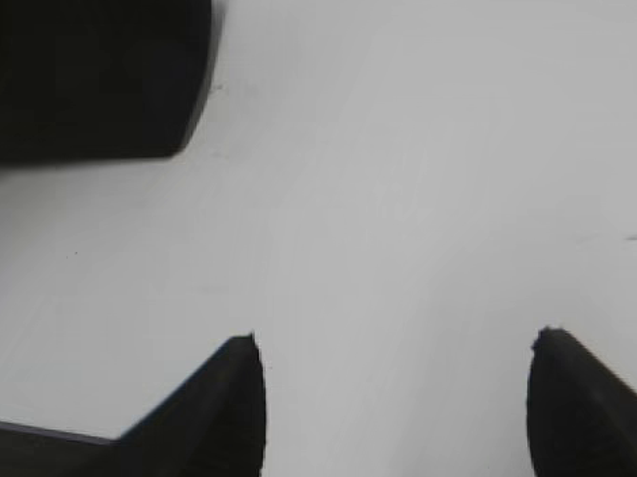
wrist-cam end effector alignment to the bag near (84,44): 165 mm to the left and 24 mm up
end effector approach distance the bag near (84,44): 281 mm
